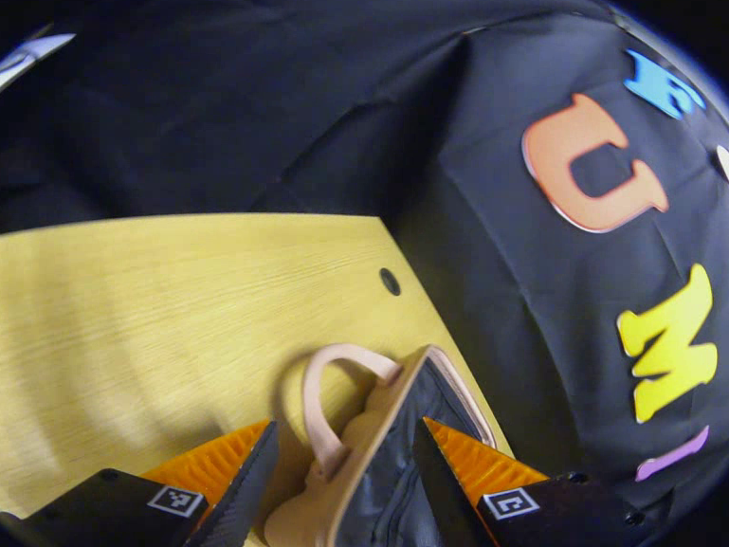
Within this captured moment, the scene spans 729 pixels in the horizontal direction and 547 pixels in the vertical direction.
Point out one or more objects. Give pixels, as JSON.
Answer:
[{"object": "suitcase", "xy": [376, 486]}]

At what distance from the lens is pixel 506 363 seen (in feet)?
1.766

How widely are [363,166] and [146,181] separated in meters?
0.435

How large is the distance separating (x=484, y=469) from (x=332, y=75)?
571 mm

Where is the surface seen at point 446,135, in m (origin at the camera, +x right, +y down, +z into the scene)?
(0.154, -0.298, 0.496)

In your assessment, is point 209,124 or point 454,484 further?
point 209,124

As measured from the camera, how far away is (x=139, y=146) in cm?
37.4

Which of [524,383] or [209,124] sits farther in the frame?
[524,383]

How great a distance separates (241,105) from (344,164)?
25.3 cm

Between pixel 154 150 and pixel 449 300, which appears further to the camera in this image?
pixel 449 300

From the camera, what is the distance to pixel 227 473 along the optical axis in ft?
0.249

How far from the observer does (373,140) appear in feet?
1.788

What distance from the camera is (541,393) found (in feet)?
1.666

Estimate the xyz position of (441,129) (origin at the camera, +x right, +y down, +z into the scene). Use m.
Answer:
(0.145, -0.312, 0.496)

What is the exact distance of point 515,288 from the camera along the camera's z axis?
51.3cm

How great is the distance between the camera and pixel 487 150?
483 millimetres

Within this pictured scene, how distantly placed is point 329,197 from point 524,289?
17.66 inches

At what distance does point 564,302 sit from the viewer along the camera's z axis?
0.473 meters
